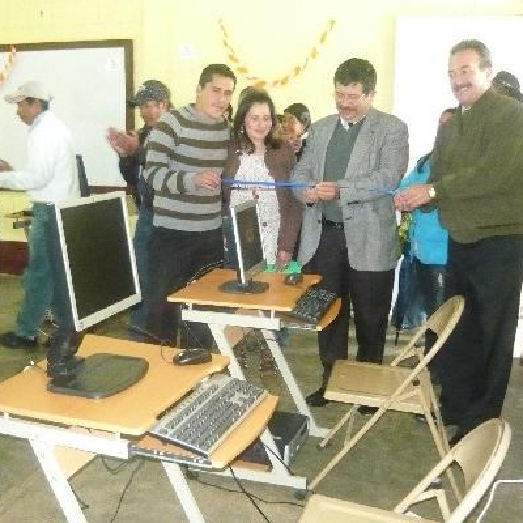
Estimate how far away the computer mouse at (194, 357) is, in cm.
201.0
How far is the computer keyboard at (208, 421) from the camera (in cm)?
173.6
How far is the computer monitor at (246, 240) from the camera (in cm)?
280.7
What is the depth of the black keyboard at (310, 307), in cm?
272.3
